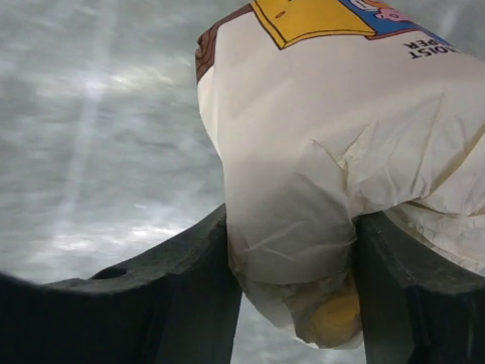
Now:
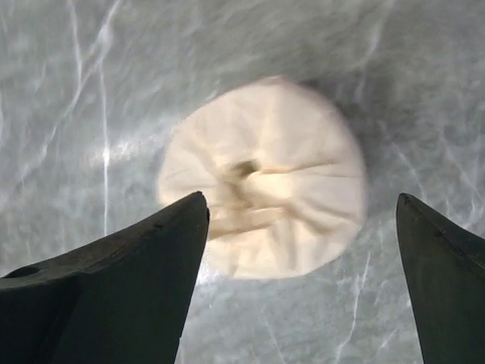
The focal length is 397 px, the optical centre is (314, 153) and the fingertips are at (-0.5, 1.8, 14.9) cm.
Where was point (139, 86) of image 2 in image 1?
[161, 9]
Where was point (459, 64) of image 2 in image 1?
out of view
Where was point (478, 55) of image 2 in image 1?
out of view
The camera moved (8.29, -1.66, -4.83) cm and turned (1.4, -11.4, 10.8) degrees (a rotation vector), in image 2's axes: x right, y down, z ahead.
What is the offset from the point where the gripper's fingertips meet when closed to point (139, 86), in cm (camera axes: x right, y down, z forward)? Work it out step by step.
In image 1: (161, 9)
Lens distortion: small
Corrected for the turn = (161, 9) rotated by (-1.4, 11.4, -10.8) degrees = (225, 50)
Parallax in x = 225 − 139 = 86 px
Pixels from centre = 225 − 314 = -89 px
Depth = (focal length × move right − pixels from centre × move ahead) ÷ parallax = (397 × 8.29 − (-89) × (-4.83)) ÷ 86 = (3291.13 − 429.87) ÷ 86 = 2861.26 ÷ 86 = 33.3 cm
Right of the camera = (x − centre x) × depth ÷ focal length = (139 − 314) × 33.3 ÷ 397 = -14.7 cm
Down from the camera = (y − centre y) × depth ÷ focal length = (86 − 153) × 33.3 ÷ 397 = -5.6 cm
Offset = (right, down, depth) − fingertips = (-14.7, -5.6, 33.3) − (-0.5, 1.8, 14.9) = (-14.2, -7.4, 18.4) cm
Between the fingers? no
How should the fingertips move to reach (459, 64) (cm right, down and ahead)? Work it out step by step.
In image 1: out of view, so can't triangulate
Depth by eye ≈ 30.5 cm
Right of the camera = (x − centre x) × depth ÷ focal length = (459 − 314) × 30.5 ÷ 397 = 11.1 cm
Down from the camera = (y − centre y) × depth ÷ focal length = (64 − 153) × 30.5 ÷ 397 = -6.8 cm
Offset = (right, down, depth) − fingertips = (11.1, -6.8, 30.5) − (-0.5, 1.8, 14.9) = (11.6, -8.6, 15.6) cm
Between the fingers? no
